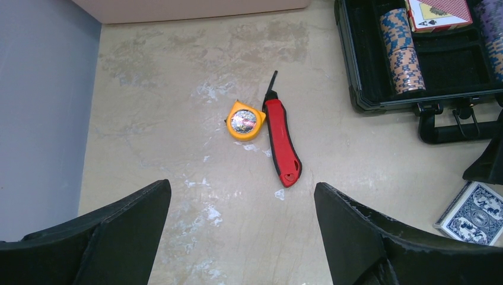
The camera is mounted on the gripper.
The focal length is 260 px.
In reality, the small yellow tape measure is 5.5cm wide.
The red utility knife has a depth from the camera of 39.3cm.
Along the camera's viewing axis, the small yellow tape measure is 41.1cm out.
